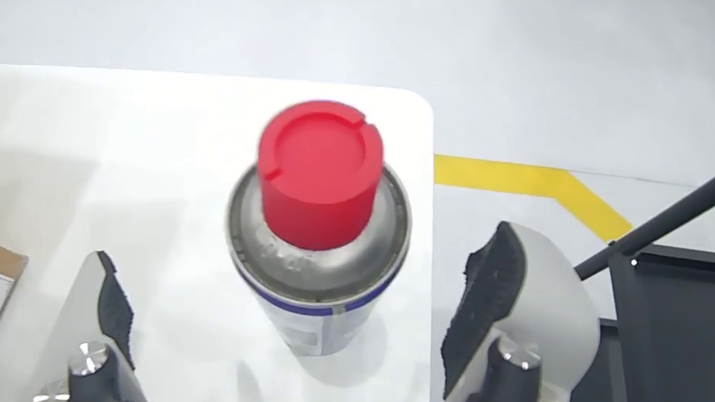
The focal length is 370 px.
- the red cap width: 1.2 inches
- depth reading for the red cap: 3.9 inches
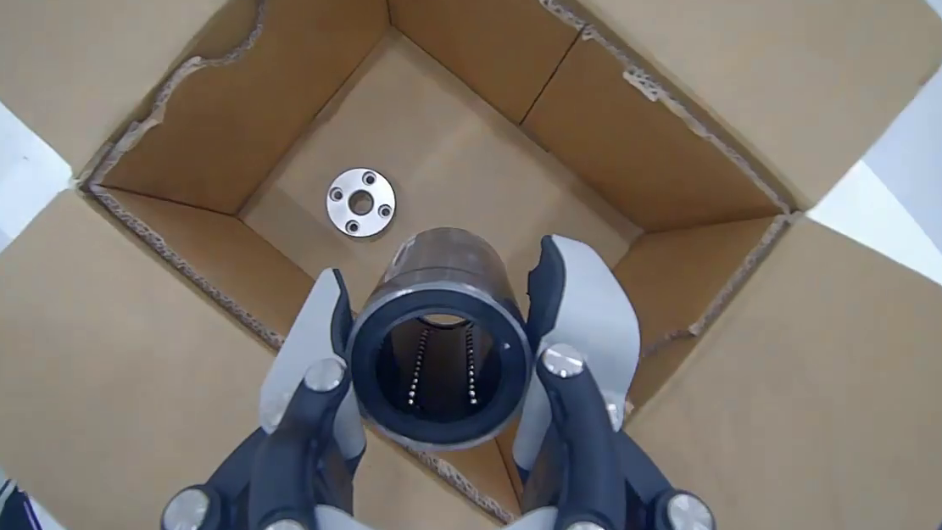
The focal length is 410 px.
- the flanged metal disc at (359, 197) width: 2.2 inches
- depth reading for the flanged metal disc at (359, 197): 13.5 inches
